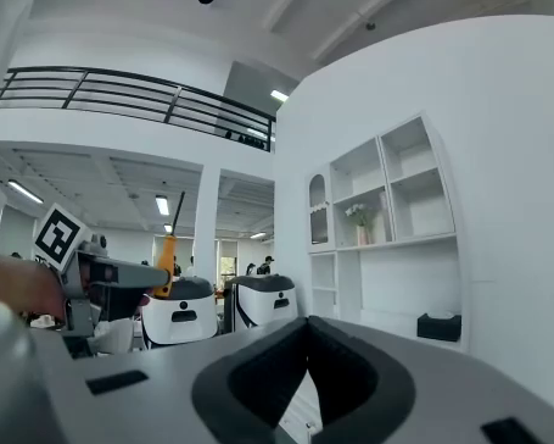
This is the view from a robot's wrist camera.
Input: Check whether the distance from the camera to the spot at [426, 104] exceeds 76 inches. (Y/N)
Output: N
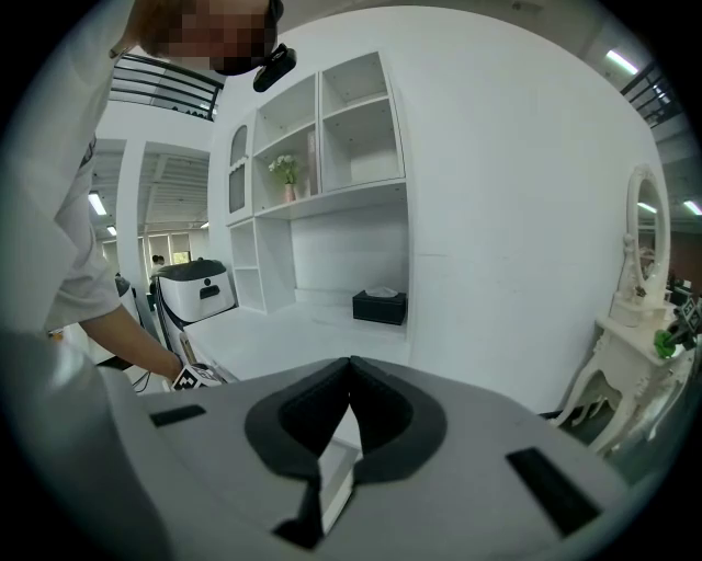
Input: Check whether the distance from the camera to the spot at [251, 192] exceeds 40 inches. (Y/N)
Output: N
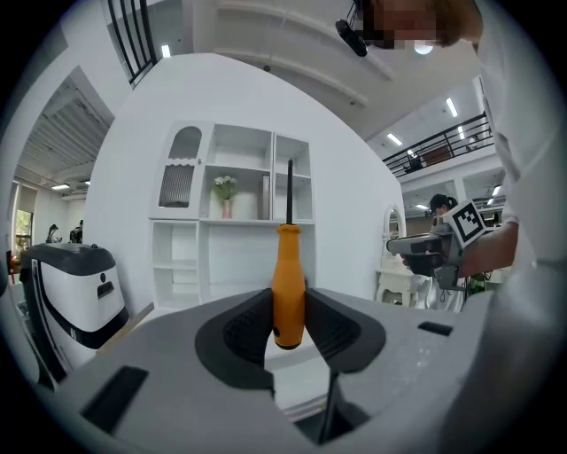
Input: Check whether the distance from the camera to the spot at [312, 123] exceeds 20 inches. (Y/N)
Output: Y
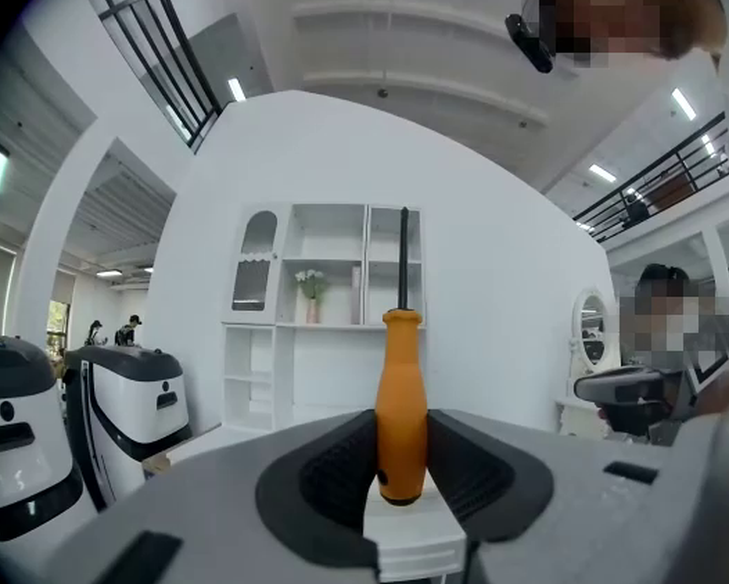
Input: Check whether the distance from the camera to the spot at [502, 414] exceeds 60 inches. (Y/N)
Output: N
